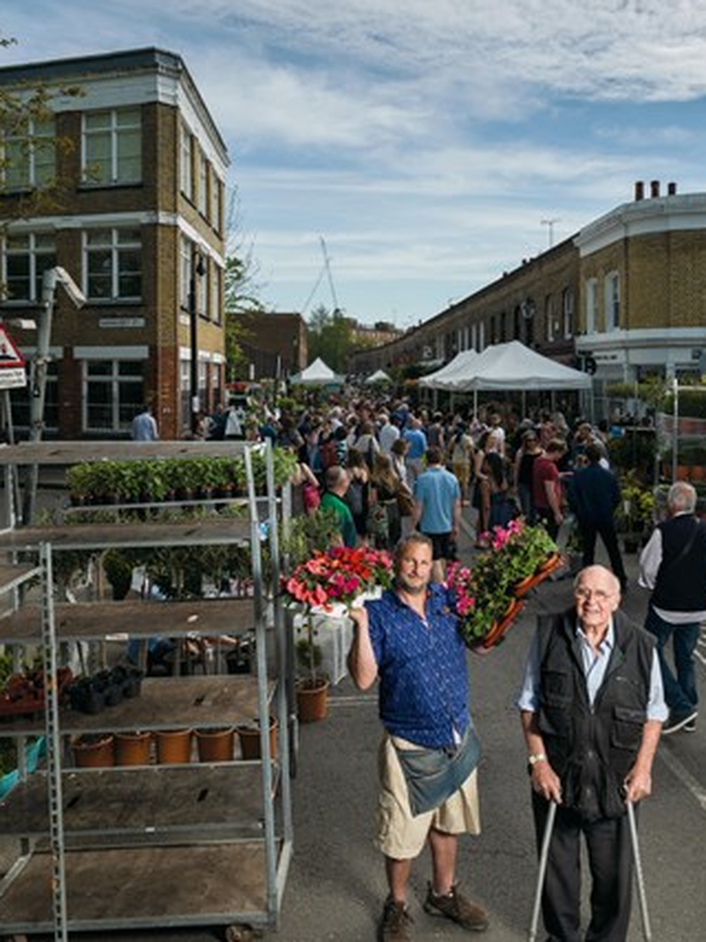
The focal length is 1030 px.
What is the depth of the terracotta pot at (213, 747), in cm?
682.4
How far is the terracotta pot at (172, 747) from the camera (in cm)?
669.5
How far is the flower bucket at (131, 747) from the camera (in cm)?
662.9
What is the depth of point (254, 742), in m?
6.887
